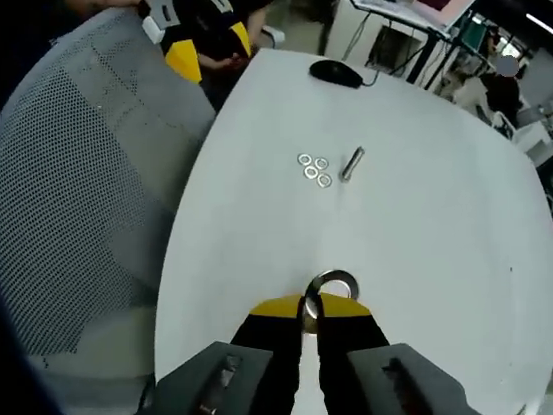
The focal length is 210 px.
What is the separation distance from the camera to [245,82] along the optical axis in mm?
356

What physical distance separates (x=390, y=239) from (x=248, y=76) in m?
0.390

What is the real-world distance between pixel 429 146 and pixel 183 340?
49.3cm

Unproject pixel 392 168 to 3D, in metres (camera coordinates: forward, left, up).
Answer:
(0.285, -0.176, 0.060)

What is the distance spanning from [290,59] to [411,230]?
17.40 inches

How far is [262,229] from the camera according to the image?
23.8 centimetres

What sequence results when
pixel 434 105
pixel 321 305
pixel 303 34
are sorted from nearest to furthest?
pixel 321 305
pixel 434 105
pixel 303 34

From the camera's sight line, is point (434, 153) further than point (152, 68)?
Yes

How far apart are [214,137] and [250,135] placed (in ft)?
0.178

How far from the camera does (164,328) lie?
0.184 metres

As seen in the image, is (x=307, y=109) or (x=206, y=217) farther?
(x=307, y=109)

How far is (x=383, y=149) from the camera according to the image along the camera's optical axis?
11.79 inches

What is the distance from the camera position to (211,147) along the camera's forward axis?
0.284 meters

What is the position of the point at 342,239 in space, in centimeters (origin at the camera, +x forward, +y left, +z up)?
(23.6, -7.6, -3.8)

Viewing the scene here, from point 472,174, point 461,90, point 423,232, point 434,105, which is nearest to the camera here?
point 423,232

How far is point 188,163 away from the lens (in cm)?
29.5

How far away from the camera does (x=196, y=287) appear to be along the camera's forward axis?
0.680 feet

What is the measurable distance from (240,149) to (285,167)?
0.228 ft

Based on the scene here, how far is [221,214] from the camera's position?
0.244 meters

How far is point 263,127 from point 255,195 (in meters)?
0.117

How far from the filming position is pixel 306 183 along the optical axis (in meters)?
0.266

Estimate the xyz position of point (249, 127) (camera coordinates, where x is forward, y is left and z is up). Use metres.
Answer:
(0.303, 0.043, 0.120)

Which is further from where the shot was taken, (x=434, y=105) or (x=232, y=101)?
(x=434, y=105)
